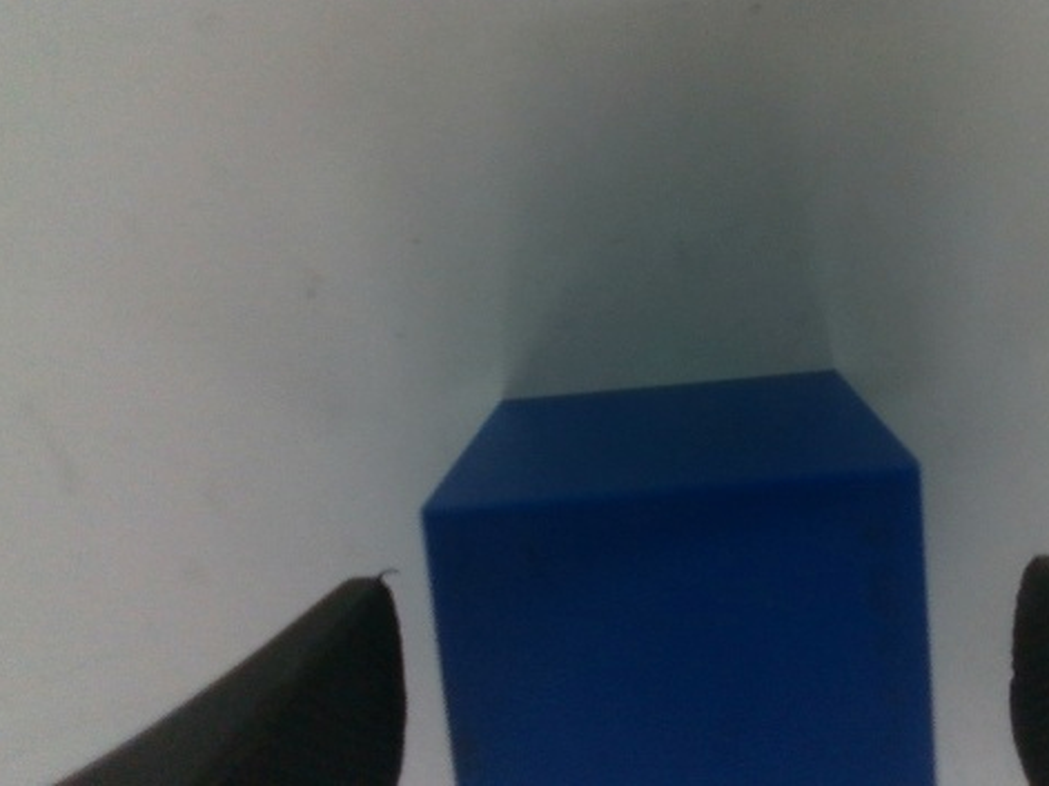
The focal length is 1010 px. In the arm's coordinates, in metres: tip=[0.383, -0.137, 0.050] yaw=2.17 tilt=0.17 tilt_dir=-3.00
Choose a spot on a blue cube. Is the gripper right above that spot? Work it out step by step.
Blue cube: at (678, 586)
Going straight down, the gripper lands at: (705, 648)
Gap right in the image ≈ -0.004 m
Gap up in the image ≈ 0.014 m
Image right, in the arm's axes = (cos(yaw), sin(yaw)) = (cos(2.17), sin(2.17)) = (-0.564, 0.826)
Image up, in the arm's axes = (-sin(yaw), cos(yaw)) = (-0.826, -0.564)
Move = gap right × image right + gap up × image up = -0.004 × (-0.564, 0.826) + 0.014 × (-0.826, -0.564) = (-0.009, -0.011) m
New position = tip + move = (0.383, -0.137) + (-0.009, -0.011) = (0.374, -0.148) m
Length of the move = √((-0.009)² + (-0.011)²) = 0.014 m
Lined up (within 0.02 m)? 0.014 < 0.02, so yes
